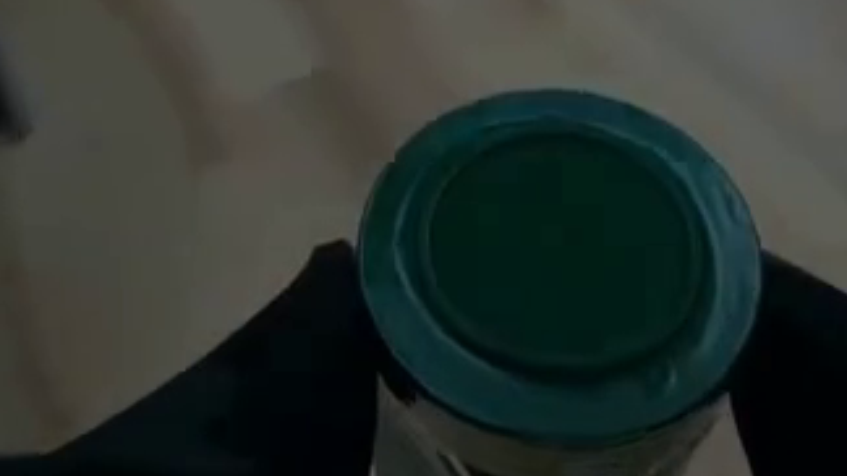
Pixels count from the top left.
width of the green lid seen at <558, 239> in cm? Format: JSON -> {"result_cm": 4.3}
